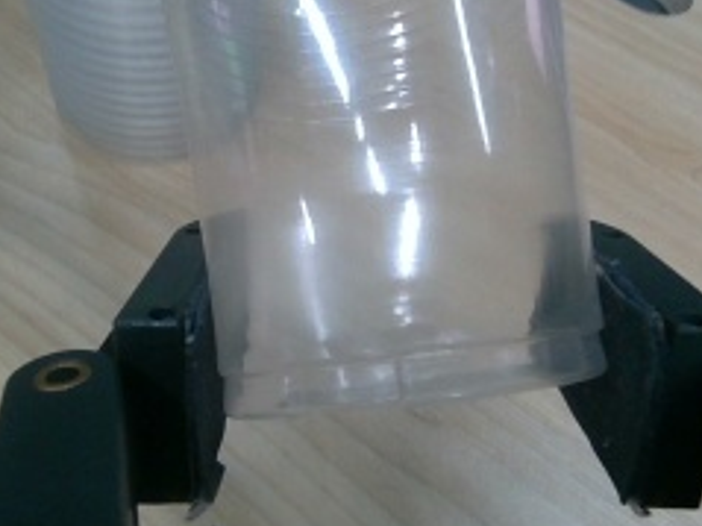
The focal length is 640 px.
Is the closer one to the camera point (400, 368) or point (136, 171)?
point (400, 368)

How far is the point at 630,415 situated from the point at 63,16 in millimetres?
167

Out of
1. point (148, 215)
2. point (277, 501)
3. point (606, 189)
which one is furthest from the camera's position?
point (606, 189)

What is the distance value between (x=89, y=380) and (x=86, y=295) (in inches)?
5.07

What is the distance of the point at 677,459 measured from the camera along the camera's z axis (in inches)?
3.03

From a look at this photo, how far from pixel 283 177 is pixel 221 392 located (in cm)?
2.8

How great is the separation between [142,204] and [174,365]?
0.14m

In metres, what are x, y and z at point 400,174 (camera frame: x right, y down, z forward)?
(0.006, -0.011, 0.076)

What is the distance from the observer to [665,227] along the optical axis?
236mm

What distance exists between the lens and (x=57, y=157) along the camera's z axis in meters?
0.21

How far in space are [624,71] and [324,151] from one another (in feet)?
0.81

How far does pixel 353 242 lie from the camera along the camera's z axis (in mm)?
76

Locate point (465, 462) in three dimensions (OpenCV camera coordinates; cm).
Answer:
(3.1, 5.5, 18.0)

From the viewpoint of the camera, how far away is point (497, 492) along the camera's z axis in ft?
0.58

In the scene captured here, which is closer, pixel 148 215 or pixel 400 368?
pixel 400 368

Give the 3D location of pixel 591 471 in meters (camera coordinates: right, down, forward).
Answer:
(0.068, 0.059, 0.185)

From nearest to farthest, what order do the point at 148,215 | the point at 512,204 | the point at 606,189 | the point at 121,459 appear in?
the point at 121,459 < the point at 512,204 < the point at 148,215 < the point at 606,189

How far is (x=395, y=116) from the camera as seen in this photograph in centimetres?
7.5

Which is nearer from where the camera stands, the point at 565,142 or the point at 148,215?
the point at 565,142

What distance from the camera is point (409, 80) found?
0.246 ft

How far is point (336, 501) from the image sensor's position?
16.9 cm

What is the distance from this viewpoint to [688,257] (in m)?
0.23

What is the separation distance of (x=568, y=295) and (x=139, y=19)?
0.14m
